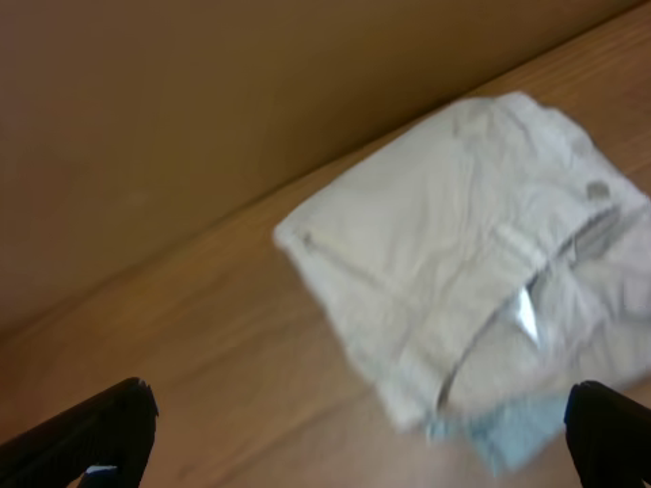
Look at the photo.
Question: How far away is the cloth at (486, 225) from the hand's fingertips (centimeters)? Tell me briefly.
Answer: 28.6cm in a straight line.

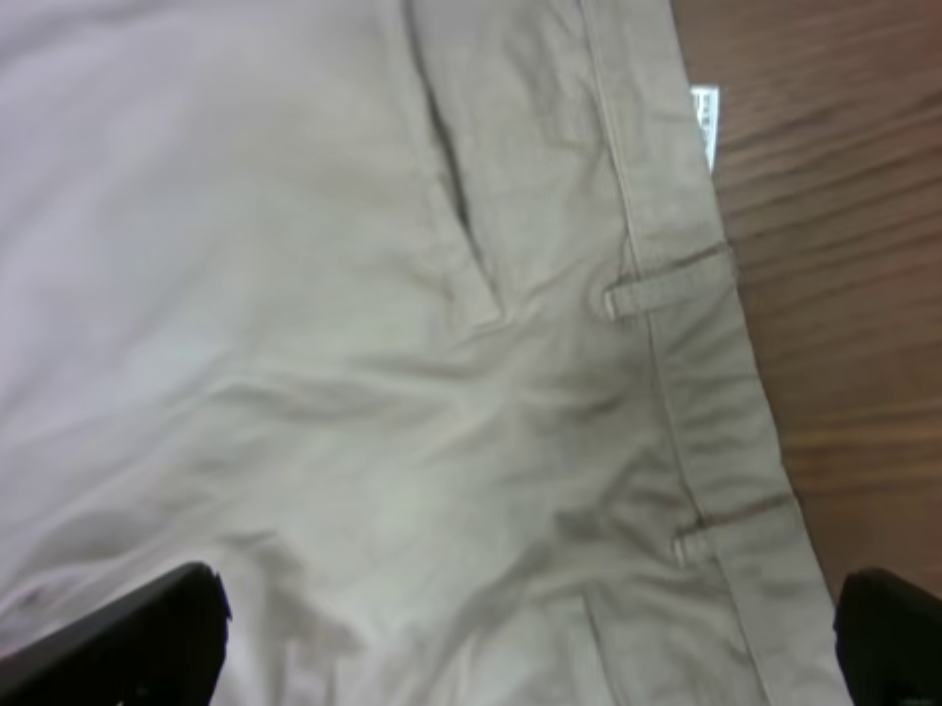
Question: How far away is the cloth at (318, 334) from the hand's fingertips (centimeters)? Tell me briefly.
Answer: 23.1cm in a straight line.

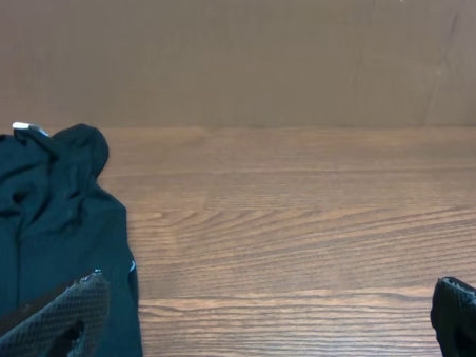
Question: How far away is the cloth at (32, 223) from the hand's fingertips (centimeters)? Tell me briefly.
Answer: 30.3cm in a straight line.

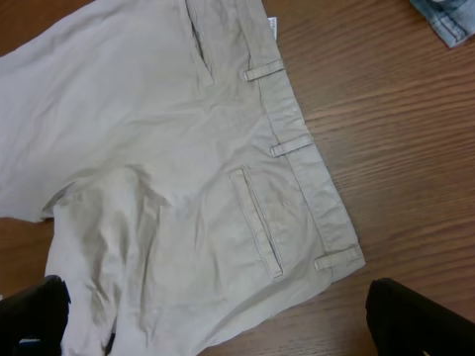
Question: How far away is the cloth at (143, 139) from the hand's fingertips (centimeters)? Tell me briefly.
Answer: 39.6cm in a straight line.

